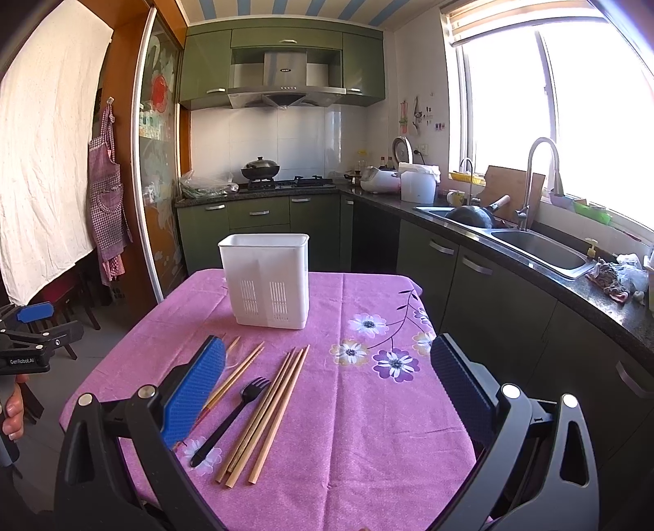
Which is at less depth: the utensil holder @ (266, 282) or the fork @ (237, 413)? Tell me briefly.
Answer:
The fork is nearer.
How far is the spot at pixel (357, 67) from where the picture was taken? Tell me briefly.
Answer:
It's about 1.628 metres away.
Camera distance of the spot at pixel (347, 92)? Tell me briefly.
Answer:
About 1.689 metres.
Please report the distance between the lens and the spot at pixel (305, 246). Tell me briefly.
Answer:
0.380 metres.
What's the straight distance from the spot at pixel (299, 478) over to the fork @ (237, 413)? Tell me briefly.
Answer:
The distance is about 0.117 metres.
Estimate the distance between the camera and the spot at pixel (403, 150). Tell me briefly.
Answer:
The spot at pixel (403, 150) sits about 1.543 metres away.
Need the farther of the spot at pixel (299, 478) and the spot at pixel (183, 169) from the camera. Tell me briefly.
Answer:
The spot at pixel (183, 169) is the more distant one.
